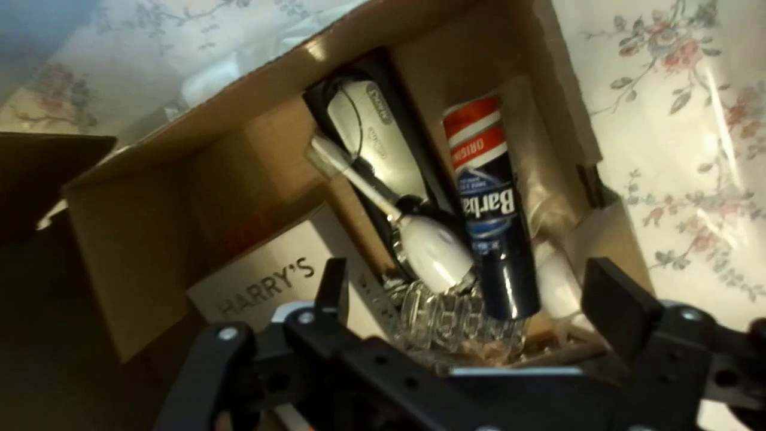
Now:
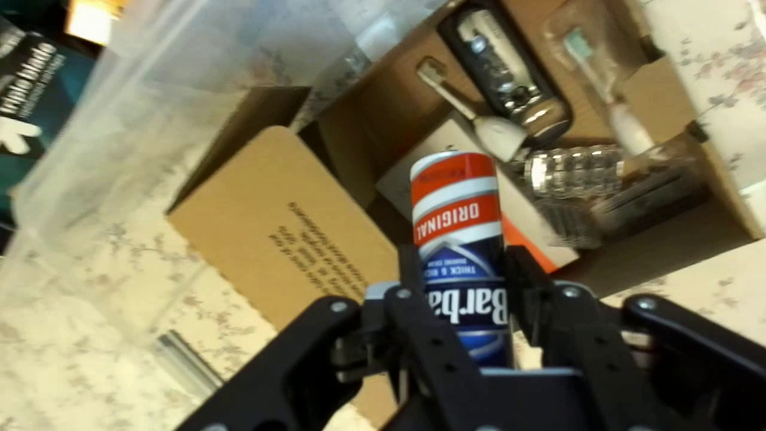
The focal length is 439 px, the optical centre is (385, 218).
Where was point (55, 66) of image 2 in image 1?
out of view
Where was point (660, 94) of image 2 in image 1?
hidden
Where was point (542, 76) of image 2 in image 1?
[441, 187]
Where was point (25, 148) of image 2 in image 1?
out of view
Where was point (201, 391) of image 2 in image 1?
out of view
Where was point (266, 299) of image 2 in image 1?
out of view
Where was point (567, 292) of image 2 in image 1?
on the gripper
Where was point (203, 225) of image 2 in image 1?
out of view
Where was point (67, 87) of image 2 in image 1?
out of view
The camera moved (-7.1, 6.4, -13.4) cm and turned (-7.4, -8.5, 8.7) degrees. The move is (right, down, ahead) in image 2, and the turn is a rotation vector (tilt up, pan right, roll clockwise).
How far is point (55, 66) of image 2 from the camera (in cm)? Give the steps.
Same point in image 1: out of view, so can't triangulate
Depth ≈ 29.3 cm
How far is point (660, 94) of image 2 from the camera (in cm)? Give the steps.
Same point in image 1: hidden, so can't triangulate
Depth ≈ 30.5 cm
